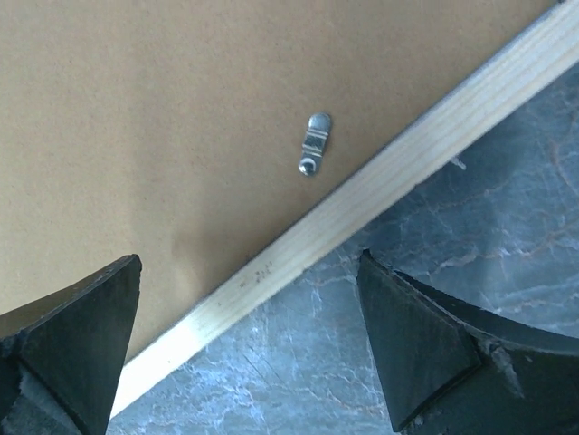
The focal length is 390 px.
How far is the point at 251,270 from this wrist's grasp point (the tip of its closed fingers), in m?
0.01

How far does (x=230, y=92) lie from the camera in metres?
0.15

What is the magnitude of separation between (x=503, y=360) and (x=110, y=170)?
0.559ft

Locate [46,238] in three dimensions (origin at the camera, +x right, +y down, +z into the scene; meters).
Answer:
(-0.127, 0.011, 0.192)

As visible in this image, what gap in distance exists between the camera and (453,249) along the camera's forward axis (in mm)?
148

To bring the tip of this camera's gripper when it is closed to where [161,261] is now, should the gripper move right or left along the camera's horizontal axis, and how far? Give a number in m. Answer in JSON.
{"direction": "left", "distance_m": 0.042}

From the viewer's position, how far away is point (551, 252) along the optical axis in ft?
0.46

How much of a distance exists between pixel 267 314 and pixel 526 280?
9.8cm

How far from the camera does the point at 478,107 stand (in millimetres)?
136

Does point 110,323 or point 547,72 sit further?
point 547,72

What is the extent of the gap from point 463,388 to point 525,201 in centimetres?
8.7

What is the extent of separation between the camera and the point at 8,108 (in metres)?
0.19

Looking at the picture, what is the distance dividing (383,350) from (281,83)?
0.329 ft

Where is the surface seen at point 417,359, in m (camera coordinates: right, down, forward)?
(0.031, 0.035, 0.099)

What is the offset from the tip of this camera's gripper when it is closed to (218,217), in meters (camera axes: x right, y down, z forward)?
(-0.014, -0.017, 0.015)

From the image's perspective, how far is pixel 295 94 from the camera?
149mm

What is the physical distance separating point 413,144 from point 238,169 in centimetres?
6.6

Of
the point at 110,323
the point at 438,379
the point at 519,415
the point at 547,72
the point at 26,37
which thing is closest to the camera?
the point at 519,415

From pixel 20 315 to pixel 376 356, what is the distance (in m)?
0.10

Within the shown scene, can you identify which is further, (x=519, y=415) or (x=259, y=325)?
(x=259, y=325)

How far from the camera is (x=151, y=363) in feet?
0.59

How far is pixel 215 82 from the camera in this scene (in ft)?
0.51

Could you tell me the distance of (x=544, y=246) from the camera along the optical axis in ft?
0.46

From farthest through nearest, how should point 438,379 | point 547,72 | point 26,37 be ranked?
point 26,37 > point 547,72 > point 438,379

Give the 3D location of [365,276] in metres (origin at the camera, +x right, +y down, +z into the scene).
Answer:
(0.026, 0.021, 0.142)

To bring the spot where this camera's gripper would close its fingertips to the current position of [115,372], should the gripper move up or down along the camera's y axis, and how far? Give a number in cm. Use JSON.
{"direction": "down", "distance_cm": 3.1}
